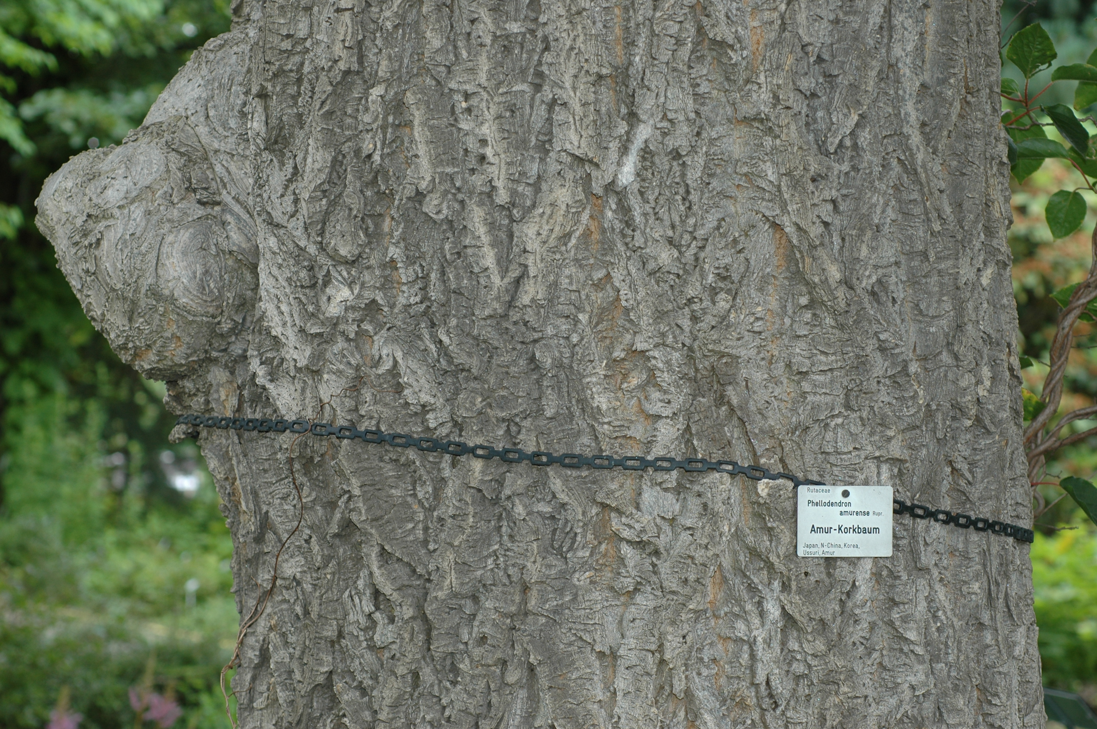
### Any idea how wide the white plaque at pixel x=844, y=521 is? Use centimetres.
The white plaque at pixel x=844, y=521 is roughly 9.5 cm across.

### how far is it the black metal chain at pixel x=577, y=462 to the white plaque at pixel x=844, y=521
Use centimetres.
The white plaque at pixel x=844, y=521 lies at a distance from the black metal chain at pixel x=577, y=462 of about 27.4 cm.

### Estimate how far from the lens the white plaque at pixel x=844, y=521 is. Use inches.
The depth of the white plaque at pixel x=844, y=521 is 45.5 in.

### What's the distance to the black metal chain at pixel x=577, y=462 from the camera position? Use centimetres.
From the lens, the black metal chain at pixel x=577, y=462 is about 114.6 cm away.

